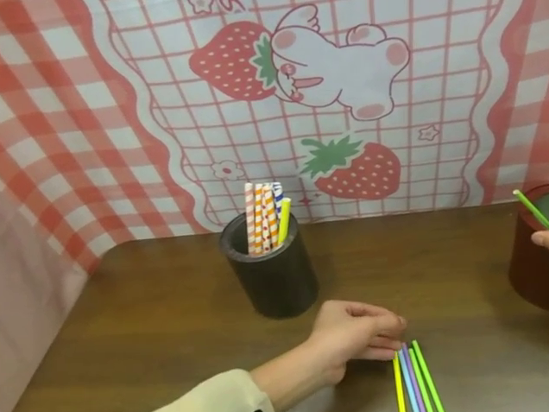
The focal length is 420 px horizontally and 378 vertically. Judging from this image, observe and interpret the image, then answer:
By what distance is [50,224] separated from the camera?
0.673m

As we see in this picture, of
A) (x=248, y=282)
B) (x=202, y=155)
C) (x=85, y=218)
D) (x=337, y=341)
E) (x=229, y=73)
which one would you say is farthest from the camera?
(x=85, y=218)

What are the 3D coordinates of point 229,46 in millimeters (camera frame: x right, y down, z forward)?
(-52, -203, 470)

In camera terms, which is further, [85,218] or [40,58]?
[85,218]

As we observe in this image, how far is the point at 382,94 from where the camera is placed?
49.7cm

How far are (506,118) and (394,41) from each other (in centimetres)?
20.0

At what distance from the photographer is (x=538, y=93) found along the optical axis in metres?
0.490

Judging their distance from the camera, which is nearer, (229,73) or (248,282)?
(229,73)

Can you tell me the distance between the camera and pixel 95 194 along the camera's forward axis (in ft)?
2.313

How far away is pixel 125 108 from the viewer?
551mm

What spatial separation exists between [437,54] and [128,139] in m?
0.426

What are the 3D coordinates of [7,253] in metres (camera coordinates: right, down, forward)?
(-0.349, 0.067, 0.576)

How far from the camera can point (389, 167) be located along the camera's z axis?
0.595 meters

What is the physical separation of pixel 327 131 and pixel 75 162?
388mm

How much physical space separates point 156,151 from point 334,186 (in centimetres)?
27.0

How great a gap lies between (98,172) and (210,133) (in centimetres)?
21.3

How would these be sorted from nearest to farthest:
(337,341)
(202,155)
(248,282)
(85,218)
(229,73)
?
1. (337,341)
2. (229,73)
3. (248,282)
4. (202,155)
5. (85,218)

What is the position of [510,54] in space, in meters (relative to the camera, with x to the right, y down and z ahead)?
(0.268, -0.190, 0.448)

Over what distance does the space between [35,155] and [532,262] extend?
689mm

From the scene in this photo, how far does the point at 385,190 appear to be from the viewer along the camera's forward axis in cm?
63.9

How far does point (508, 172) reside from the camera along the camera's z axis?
59.6 cm

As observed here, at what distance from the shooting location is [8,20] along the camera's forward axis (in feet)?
1.524

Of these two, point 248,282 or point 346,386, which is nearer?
point 346,386
